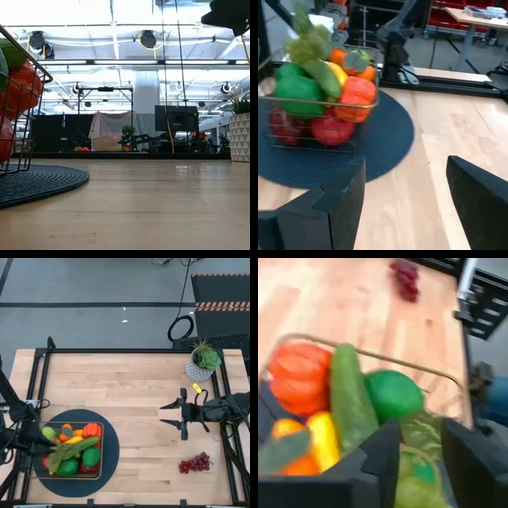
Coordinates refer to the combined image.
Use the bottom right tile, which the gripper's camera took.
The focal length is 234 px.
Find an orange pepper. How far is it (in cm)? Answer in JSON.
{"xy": [297, 372], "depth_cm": 21.7}
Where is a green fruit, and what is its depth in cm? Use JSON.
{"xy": [393, 393], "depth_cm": 24.9}
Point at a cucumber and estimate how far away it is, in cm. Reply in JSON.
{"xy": [348, 394], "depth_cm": 21.4}
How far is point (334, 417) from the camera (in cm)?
21.6
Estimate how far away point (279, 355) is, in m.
0.224
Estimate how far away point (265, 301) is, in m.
0.440
